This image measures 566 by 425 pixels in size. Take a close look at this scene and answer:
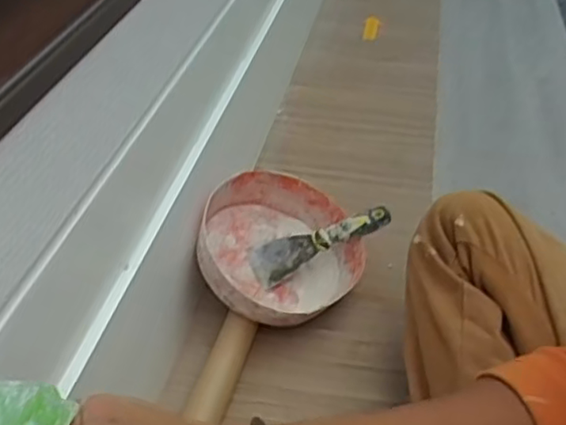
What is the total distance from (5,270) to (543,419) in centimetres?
35.8

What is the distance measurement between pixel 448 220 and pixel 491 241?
0.165ft

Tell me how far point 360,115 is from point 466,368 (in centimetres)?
71.7

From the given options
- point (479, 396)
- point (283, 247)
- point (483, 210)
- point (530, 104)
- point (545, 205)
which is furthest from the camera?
point (530, 104)

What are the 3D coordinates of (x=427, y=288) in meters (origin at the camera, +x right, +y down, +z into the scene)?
(0.150, 0.079, 0.638)

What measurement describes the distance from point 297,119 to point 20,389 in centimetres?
91.9

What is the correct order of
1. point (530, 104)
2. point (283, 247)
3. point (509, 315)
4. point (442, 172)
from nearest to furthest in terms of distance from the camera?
1. point (509, 315)
2. point (283, 247)
3. point (442, 172)
4. point (530, 104)

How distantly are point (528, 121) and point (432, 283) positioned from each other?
0.672m

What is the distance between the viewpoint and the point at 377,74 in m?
1.324

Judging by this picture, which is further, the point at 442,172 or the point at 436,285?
the point at 442,172

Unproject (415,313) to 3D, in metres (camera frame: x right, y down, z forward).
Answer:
(0.139, 0.107, 0.647)

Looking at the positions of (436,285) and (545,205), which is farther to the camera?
(545,205)

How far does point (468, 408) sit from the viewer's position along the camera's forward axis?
0.330 meters

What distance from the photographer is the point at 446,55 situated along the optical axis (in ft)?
4.270

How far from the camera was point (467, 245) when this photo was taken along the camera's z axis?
620mm

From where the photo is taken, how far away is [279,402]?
0.710 m

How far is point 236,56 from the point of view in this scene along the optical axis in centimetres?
128.8

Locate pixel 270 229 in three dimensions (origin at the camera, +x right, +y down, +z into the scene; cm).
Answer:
(-1.7, 2.4, 87.4)

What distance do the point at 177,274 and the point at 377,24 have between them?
3.224 feet

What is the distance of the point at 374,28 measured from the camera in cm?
151.7

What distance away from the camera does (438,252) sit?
2.110 ft

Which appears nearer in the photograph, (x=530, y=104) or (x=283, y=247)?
(x=283, y=247)

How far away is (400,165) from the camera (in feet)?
3.459
